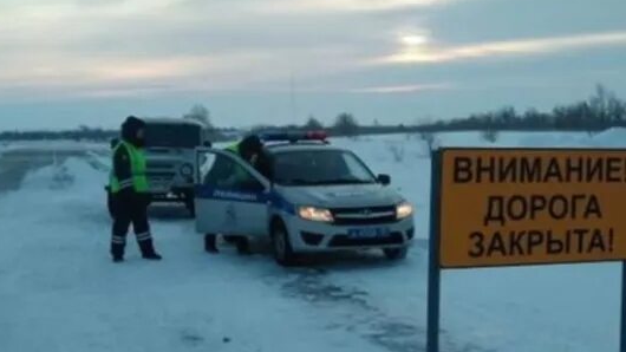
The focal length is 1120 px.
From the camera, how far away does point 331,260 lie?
623 inches

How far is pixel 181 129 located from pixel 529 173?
19.0 meters

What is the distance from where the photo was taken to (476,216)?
257 inches

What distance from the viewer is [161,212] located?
26.3 meters

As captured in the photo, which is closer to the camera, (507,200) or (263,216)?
(507,200)

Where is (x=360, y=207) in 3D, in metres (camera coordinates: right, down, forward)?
(0.63, 0.42, 14.78)

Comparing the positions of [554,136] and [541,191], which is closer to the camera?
[541,191]

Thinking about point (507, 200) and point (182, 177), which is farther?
point (182, 177)

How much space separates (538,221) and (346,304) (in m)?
5.47

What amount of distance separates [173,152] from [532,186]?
18153 mm

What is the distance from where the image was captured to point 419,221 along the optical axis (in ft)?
69.9

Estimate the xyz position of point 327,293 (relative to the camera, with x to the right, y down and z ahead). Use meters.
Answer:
(0.17, 1.35, 12.80)

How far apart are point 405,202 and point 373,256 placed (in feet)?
3.55

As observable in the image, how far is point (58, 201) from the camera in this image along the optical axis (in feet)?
94.8

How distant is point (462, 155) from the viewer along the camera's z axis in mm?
6425

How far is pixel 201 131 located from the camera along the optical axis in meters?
25.4

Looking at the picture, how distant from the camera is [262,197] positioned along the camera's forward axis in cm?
1582

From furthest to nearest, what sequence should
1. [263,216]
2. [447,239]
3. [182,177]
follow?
[182,177] > [263,216] > [447,239]

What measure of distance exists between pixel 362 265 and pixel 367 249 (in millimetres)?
678

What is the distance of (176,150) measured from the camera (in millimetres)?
24486

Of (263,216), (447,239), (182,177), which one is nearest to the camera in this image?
(447,239)

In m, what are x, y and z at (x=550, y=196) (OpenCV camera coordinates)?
(1.44, 0.13, 6.77)

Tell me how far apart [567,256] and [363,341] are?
3393 mm
